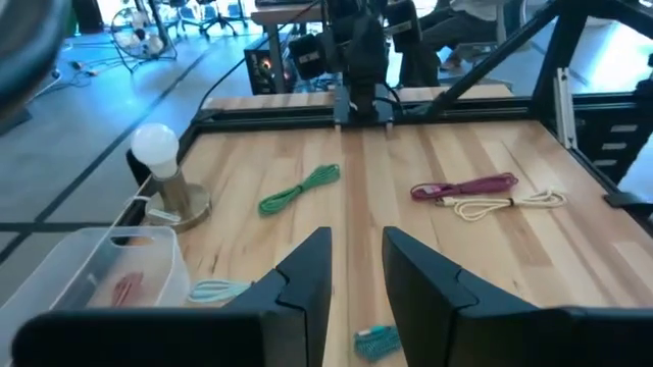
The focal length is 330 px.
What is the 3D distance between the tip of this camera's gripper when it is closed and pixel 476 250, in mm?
376

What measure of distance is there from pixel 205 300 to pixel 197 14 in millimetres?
4966

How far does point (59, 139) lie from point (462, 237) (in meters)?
3.230

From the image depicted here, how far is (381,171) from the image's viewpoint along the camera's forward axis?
57.6 centimetres

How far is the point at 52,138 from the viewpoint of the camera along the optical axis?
264.9 cm

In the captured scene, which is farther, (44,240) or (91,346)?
(44,240)

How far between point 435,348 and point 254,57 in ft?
8.371

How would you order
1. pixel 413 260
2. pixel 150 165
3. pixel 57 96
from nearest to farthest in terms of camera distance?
pixel 413 260, pixel 150 165, pixel 57 96

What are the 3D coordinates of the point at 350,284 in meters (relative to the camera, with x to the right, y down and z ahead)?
(0.027, 0.120, 0.404)

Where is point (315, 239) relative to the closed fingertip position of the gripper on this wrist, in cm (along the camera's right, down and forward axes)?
(-1.4, -0.4, -1.5)

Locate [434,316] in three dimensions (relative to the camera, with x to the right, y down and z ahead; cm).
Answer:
(2.1, 2.6, 6.7)

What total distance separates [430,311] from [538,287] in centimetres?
39.5

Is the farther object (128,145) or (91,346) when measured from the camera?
(128,145)

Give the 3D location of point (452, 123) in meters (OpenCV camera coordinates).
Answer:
(0.259, -0.132, 0.689)

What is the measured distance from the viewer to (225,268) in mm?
436

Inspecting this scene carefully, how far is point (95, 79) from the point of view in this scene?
3.641 m

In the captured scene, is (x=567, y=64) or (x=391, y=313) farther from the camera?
(x=567, y=64)

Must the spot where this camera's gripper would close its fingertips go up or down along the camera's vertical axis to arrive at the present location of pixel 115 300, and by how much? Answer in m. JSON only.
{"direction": "down", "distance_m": 0.118}

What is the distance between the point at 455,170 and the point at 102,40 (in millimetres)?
5547

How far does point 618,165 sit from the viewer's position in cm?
71.4

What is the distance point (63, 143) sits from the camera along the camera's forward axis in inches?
101.41

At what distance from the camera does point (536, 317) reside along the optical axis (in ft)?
0.127

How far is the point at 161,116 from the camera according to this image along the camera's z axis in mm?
2801

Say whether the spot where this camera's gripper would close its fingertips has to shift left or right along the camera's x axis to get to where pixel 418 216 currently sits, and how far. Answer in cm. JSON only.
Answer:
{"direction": "right", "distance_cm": 12.2}

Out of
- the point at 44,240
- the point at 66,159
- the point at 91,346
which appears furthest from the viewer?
the point at 66,159

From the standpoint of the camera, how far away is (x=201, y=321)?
1.38 inches

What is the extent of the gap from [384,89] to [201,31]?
4.726m
